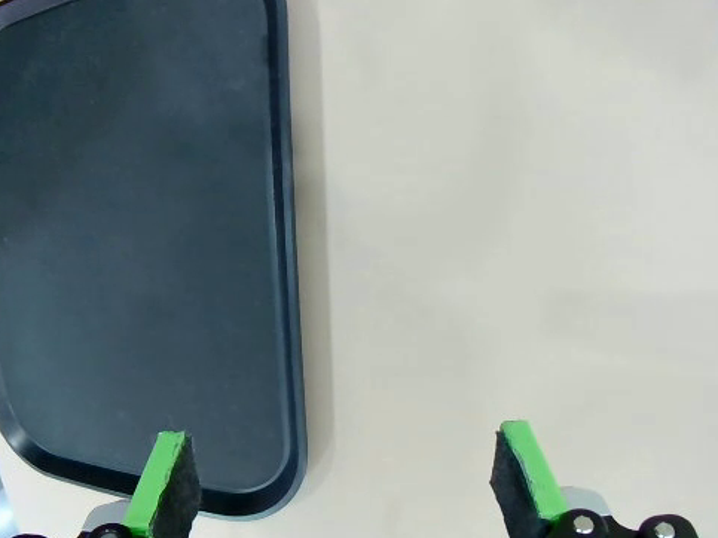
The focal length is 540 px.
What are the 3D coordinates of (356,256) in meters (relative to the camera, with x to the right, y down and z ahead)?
(-0.001, -0.006, 0.274)

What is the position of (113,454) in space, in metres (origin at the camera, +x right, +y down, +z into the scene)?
(-0.171, 0.128, 0.333)

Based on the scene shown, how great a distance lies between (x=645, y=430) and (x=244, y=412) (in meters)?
0.230

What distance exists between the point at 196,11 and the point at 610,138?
0.225 m

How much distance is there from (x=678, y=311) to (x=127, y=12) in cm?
34.7

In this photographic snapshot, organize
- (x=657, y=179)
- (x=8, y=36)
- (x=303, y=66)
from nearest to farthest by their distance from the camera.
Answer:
(x=657, y=179), (x=303, y=66), (x=8, y=36)

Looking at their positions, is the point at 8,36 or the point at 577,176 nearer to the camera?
the point at 577,176

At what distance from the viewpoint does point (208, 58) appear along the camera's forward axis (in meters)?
0.267

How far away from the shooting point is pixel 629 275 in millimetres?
247

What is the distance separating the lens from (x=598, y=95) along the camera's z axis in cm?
23.4

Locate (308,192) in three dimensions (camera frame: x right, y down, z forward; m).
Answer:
(-0.026, -0.039, 0.273)

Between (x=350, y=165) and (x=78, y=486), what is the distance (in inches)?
12.55

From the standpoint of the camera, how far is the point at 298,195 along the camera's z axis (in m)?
0.274

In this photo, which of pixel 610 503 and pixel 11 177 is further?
pixel 11 177

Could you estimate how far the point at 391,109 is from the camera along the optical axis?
257mm

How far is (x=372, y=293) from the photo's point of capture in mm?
276

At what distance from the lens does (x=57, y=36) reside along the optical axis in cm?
28.4

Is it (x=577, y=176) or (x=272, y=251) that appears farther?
(x=272, y=251)

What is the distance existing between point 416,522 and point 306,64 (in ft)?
0.872

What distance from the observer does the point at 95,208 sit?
29.9 centimetres

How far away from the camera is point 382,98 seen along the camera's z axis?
10.10 inches

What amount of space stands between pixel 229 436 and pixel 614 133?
10.72 inches

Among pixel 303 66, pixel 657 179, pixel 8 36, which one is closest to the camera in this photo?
pixel 657 179
